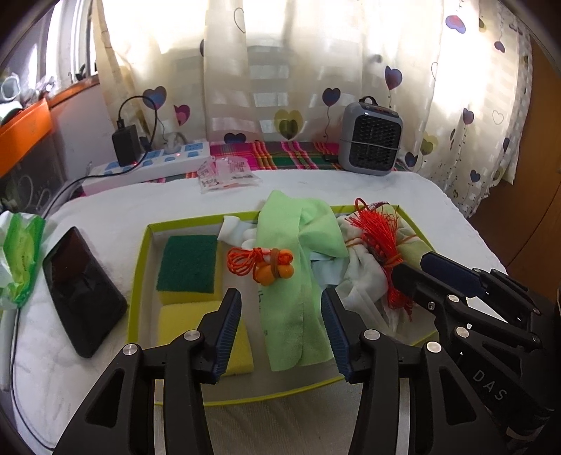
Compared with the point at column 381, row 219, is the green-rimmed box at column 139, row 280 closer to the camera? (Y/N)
Y
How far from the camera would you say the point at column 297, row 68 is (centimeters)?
31.9 cm
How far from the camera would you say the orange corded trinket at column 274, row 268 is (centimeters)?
12.9 cm
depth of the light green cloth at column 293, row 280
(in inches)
5.3 in
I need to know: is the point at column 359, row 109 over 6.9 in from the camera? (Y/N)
Y
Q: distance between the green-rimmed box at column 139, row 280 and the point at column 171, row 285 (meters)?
0.030 m
